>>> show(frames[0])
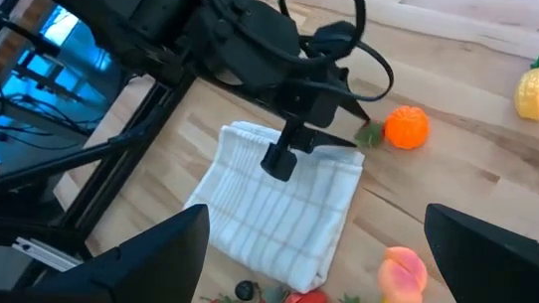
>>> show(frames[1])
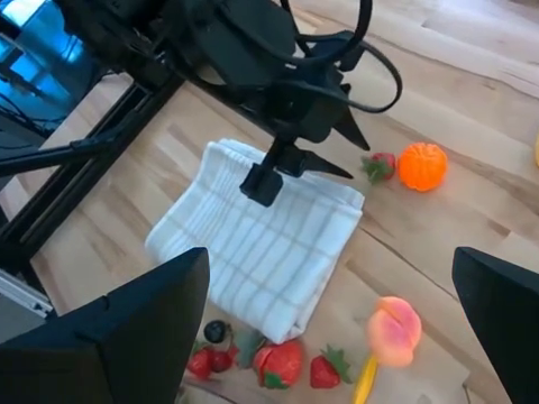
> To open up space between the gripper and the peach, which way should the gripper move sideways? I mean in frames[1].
left
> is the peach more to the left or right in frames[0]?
right
